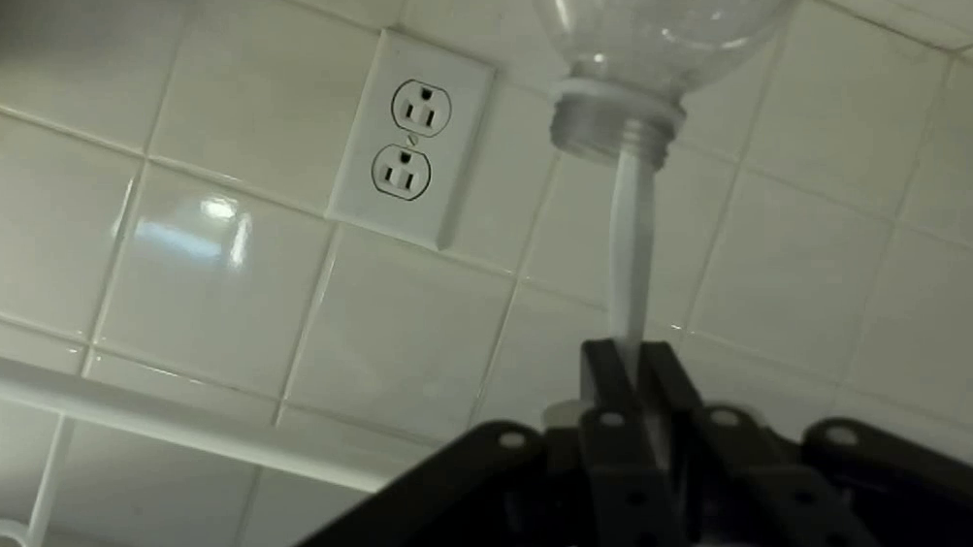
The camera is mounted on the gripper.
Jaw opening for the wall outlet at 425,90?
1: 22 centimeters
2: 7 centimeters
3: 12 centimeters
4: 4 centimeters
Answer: 2: 7 centimeters
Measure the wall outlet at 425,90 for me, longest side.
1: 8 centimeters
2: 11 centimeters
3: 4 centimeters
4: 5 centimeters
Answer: 2: 11 centimeters
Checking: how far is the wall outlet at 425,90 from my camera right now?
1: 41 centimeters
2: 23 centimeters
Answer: 1: 41 centimeters
